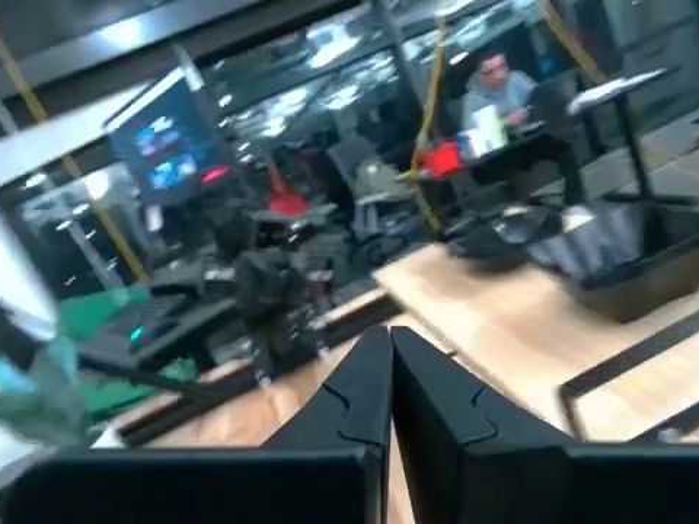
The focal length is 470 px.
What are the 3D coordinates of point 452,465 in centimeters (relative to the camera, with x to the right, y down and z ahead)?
(1.3, 2.7, 6.1)

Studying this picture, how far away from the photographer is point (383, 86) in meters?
3.51

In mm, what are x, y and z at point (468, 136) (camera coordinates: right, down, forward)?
(616, -653, 2440)

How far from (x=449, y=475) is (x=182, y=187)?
1.48 m

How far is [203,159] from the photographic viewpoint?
1.33 metres

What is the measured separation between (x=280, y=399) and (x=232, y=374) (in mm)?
150

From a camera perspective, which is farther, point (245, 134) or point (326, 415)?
point (245, 134)

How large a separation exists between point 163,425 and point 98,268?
9.159ft

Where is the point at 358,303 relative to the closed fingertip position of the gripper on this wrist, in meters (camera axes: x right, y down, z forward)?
(0.009, 0.066, 0.851)

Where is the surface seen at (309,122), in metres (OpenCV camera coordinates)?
(-0.294, -1.026, 3.479)

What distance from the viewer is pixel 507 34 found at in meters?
3.51

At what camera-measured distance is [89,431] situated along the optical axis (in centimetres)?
67.0

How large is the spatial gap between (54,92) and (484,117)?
8.664 feet

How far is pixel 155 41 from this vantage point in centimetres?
305.1

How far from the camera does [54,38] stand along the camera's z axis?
2.92 meters

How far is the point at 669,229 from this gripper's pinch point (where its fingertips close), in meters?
0.26

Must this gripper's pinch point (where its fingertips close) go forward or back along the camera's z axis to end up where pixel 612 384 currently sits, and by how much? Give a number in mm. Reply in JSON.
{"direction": "forward", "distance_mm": 121}

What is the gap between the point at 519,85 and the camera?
2.71 metres

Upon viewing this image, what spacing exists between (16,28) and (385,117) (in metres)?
2.44

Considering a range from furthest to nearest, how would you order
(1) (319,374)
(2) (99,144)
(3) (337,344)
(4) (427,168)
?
(2) (99,144)
(4) (427,168)
(3) (337,344)
(1) (319,374)

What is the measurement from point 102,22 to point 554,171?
10.445 feet

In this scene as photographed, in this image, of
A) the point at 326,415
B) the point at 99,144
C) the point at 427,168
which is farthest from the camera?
the point at 99,144

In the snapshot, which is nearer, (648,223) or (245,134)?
(648,223)

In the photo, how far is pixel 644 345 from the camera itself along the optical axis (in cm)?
19.5

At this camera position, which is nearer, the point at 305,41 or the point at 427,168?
the point at 427,168

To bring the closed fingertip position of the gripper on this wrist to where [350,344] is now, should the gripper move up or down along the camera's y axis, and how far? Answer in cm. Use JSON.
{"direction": "down", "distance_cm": 12.0}

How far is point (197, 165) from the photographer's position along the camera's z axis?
53.28 inches
